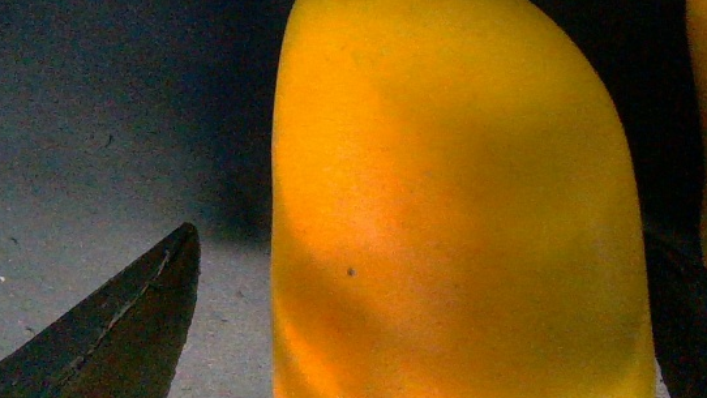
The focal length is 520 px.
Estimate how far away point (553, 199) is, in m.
0.070
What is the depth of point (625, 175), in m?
0.077
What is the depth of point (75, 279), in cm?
11.8
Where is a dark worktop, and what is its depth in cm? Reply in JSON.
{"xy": [84, 71], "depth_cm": 11.1}
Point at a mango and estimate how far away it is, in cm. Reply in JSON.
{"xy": [455, 137], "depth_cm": 6.9}
